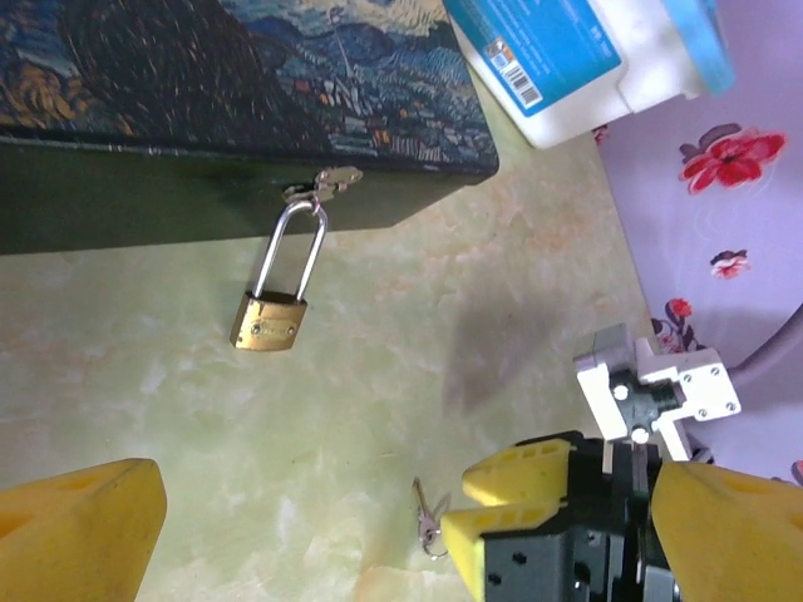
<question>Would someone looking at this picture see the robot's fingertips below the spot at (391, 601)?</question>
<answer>no</answer>
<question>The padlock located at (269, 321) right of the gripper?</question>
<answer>no</answer>
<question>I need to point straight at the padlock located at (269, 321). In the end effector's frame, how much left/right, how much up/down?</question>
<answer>6.3 cm left and 4.4 cm down</answer>
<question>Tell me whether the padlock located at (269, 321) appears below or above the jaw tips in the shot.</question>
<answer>above</answer>
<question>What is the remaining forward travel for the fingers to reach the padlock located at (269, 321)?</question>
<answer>11.9 cm</answer>
